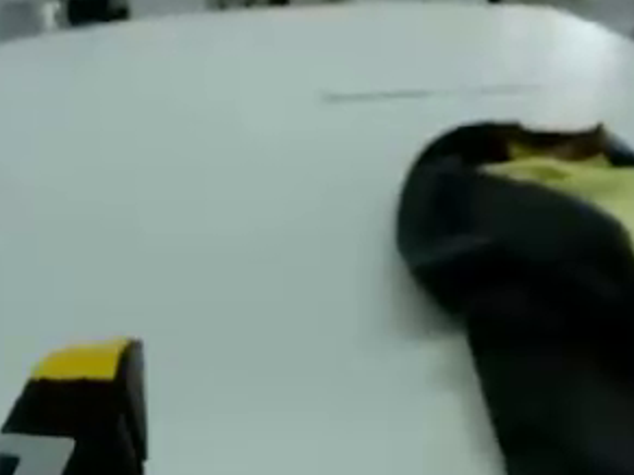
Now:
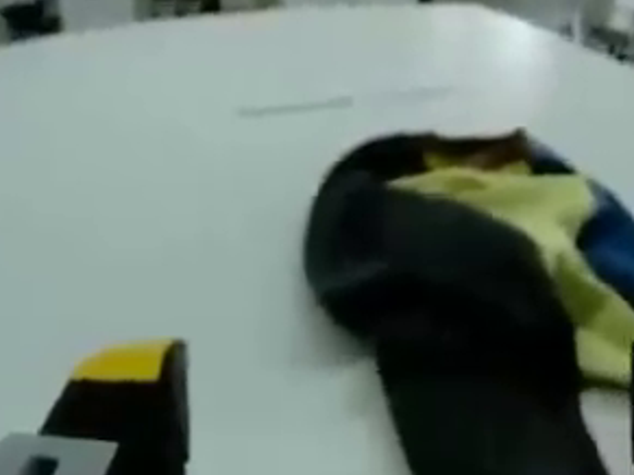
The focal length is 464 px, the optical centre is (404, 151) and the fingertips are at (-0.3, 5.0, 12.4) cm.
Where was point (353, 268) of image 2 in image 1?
[447, 243]
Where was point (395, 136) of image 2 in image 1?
[483, 123]
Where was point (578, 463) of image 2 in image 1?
out of view
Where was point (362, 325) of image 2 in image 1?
[454, 301]
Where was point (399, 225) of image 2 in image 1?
[489, 207]
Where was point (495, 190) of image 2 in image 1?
[577, 180]
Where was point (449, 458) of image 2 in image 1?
[534, 431]
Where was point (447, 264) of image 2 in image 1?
[538, 242]
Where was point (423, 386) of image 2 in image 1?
[510, 361]
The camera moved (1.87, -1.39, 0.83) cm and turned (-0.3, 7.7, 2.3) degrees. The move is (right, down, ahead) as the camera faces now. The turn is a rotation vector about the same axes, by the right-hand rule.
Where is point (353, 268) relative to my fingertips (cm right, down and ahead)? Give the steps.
In image 1: (447, 243)
Lens distortion: small
Without the rotation = (447, 243) rotated by (0.3, -7.7, -2.3) degrees = (388, 240)
Parallax in x = 388 − 353 = 35 px
Pixels from centre = 388 − 404 = -16 px
Depth = (focal length × move right − pixels from centre × move ahead) / parallax = (464 × 1.87 − (-16) × 0.83) / 35 = (867.68 − (-13.28)) / 35 = 880.96 / 35 = 25.2 cm
Right of the camera = (x − centre x) × depth / focal length = (353 − 404) × 25.2 / 464 = -2.8 cm
Down from the camera = (y − centre y) × depth / focal length = (268 − 151) × 25.2 / 464 = 6.4 cm
Offset = (right, down, depth) − fingertips = (-2.8, 6.4, 25.2) − (-0.3, 5.0, 12.4) = (-2.5, 1.4, 12.8) cm
Is that point where the fingertips would close? no
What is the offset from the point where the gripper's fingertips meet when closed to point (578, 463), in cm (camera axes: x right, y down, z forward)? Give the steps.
In image 1: out of view, so can't triangulate
Estimated depth ≈ 16.6 cm
Right of the camera ≈ 8.0 cm
Down from the camera ≈ 14.3 cm
Offset = (right, down, depth) − fingertips = (8.0, 14.3, 16.6) − (-0.3, 5.0, 12.4) = (8.3, 9.3, 4.2) cm
Is that point where the fingertips would close? no
